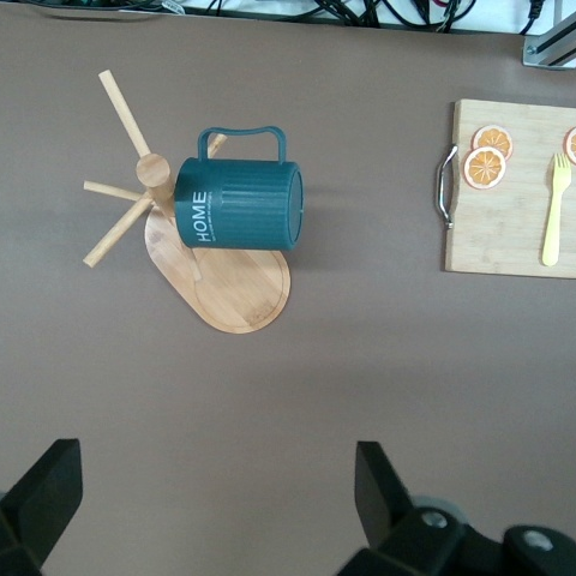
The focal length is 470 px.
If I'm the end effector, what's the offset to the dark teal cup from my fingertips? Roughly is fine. right: 0 inches, up: 5 inches and forward: 9 inches
